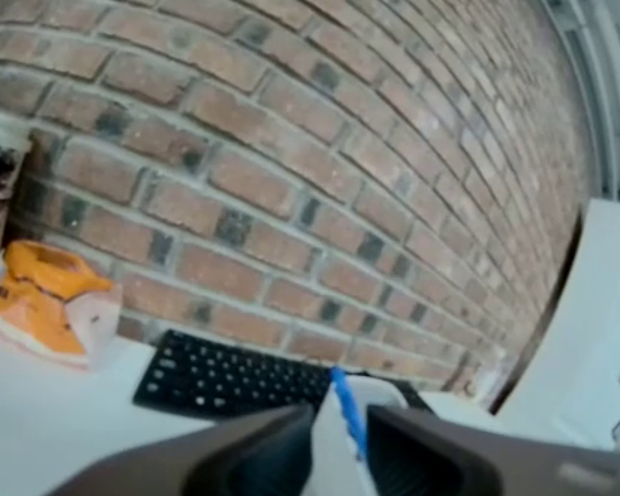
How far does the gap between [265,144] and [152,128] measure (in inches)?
5.20

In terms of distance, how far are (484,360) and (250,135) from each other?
0.728 meters

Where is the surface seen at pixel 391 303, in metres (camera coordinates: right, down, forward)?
(0.144, 0.095, 0.373)

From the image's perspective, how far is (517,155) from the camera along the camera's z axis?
1.465ft

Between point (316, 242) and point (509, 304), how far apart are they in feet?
2.341

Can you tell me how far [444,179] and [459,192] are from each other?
0.171 feet

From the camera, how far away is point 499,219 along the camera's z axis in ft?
1.486

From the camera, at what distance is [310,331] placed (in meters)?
0.328

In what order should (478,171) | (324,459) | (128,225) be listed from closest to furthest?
(324,459) < (128,225) < (478,171)

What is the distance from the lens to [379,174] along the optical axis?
32.6 cm

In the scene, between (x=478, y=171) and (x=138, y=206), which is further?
(x=478, y=171)

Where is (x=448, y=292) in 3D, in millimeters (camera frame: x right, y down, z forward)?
(298, 88, 425)

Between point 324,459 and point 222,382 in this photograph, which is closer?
point 324,459

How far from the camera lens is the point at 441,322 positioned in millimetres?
435

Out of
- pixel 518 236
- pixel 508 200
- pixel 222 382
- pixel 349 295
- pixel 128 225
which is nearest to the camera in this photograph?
pixel 222 382

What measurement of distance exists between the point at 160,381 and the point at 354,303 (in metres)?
0.278

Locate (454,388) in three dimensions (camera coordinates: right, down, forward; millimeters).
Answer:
(455, 430, 532)

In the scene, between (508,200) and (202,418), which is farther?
(508,200)

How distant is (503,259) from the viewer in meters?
0.493

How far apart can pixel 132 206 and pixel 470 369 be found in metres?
0.894

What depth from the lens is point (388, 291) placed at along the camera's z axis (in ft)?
1.202

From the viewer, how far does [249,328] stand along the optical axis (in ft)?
0.966

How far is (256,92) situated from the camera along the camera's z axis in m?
0.256
